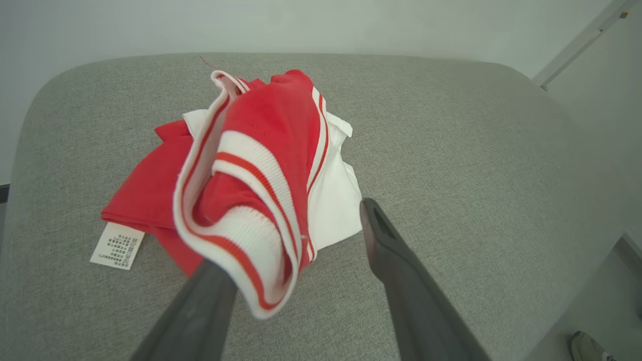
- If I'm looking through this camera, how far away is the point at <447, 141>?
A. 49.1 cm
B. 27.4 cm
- B.
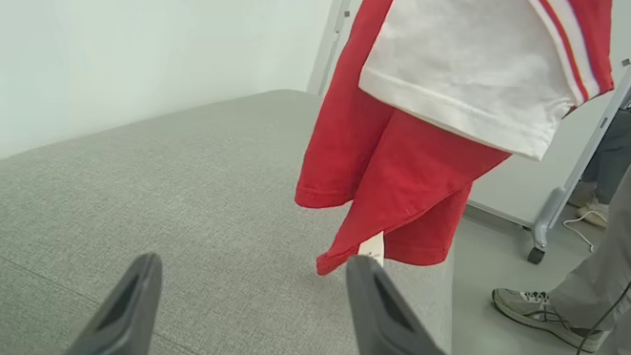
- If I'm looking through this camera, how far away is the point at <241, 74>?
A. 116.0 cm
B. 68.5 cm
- A.
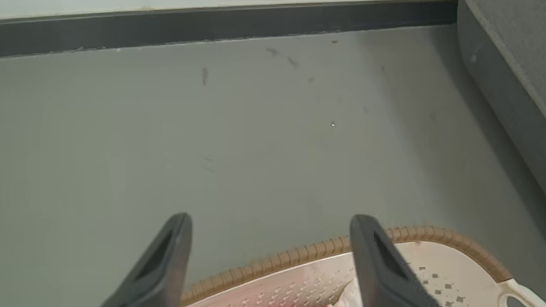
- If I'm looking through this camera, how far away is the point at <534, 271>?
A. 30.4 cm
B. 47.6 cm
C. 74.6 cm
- B.
